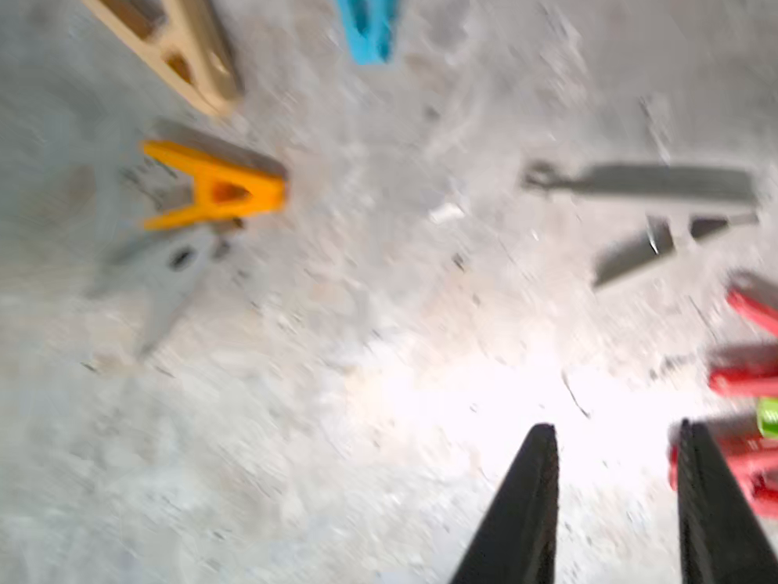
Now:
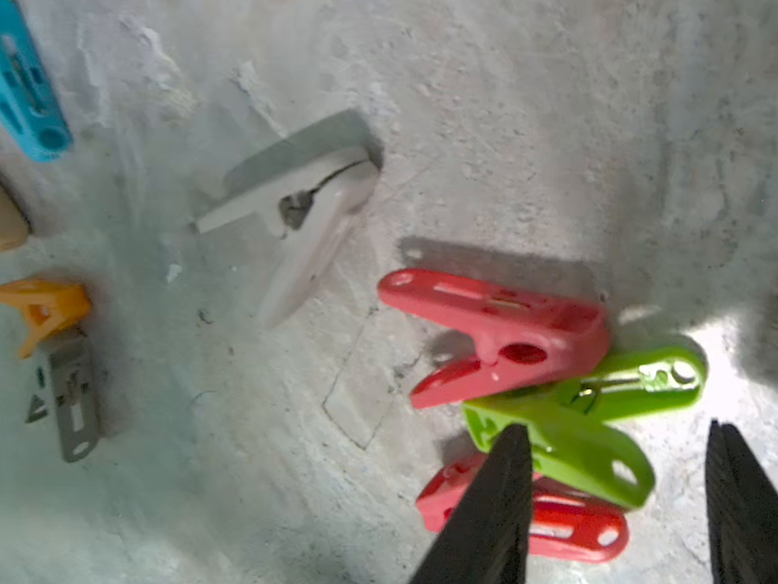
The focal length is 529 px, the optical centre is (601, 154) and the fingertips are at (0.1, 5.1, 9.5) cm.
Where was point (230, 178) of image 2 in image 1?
[589, 168]
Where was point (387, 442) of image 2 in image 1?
[616, 415]
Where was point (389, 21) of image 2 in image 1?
out of view
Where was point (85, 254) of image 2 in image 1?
[317, 154]
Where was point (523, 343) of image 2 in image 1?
out of view
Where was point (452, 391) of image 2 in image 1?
[764, 387]
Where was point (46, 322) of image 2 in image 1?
[228, 203]
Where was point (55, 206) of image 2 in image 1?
[306, 97]
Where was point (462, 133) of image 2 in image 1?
out of view
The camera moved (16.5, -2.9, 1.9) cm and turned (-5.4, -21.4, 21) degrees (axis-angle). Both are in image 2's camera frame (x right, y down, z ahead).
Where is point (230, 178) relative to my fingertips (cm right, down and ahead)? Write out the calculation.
Match in image 1: (589, 168)
Lens distortion: small
Corrected for the turn = (589, 168) rotated by (5.4, 21.4, -21) degrees = (787, 84)
Parallax in x = 787 - 230 = 557 px
Pixels from centre = 787 - 601 = 186 px
Depth = (focal length × move right - pixels from centre × move ahead) / parallax = (529 × 16.5 - 186 × 1.9) / 557 = (8728.5 - 353.4) / 557 = 8375.1 / 557 = 15.0 cm
Right of the camera = (x - centre x) × depth / focal length = (230 - 601) × 15.0 / 529 = -10.5 cm
Down from the camera = (y - centre y) × depth / focal length = (178 - 154) × 15.0 / 529 = 0.7 cm
From the fingertips = (right, down, depth) - fingertips = (-10.5, 0.7, 15.0) - (0.1, 5.1, 9.5) = (-10.6, -4.4, 5.5) cm
Is that point where the fingertips would close? no
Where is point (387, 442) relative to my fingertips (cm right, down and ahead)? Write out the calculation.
Match in image 1: (616, 415)
Lens distortion: small
Corrected for the turn = (616, 415) rotated by (5.4, 21.4, -21) degrees = (911, 321)
Parallax in x = 911 - 387 = 524 px
Pixels from centre = 911 - 601 = 310 px
Depth = (focal length × move right - pixels from centre × move ahead) / parallax = (529 × 16.5 - 310 × 1.9) / 524 = (8728.5 - 589) / 524 = 8139.5 / 524 = 15.5 cm
Right of the camera ≈ -6.3 cm
Down from the camera ≈ 7.9 cm
From the fingertips = (right, down, depth) - fingertips = (-6.3, 7.9, 15.5) - (0.1, 5.1, 9.5) = (-6.4, 2.8, 6.0) cm
Is that point where the fingertips would close? no
